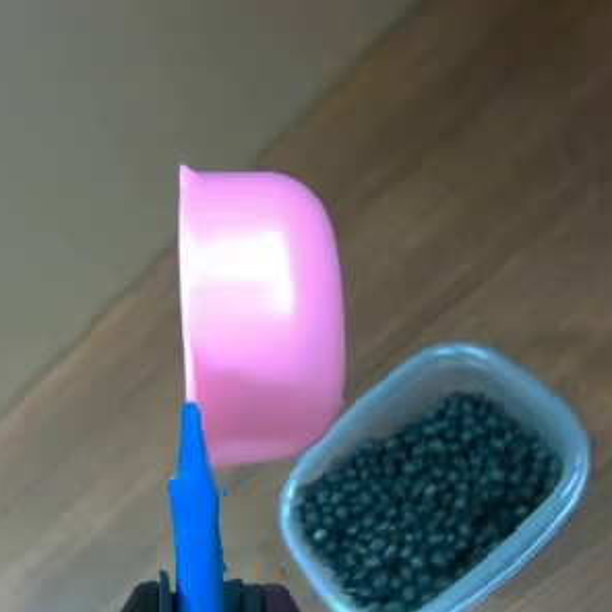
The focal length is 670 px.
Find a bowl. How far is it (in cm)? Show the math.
Location: (455, 369)
Edge pixels: (322, 601), (540, 383)
Apparent span = sqrt((540 - 322)^2 + (601 - 383)^2) = 308 px
True span: about 16.3 cm
Depth = focal length * true span / apparent span = 670 * 16.3 / 308 = 35.5 cm
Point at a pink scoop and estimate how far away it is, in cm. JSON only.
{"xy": [257, 251], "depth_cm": 13.4}
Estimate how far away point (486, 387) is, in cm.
39.1
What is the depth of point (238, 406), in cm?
13.6
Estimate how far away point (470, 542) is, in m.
0.355
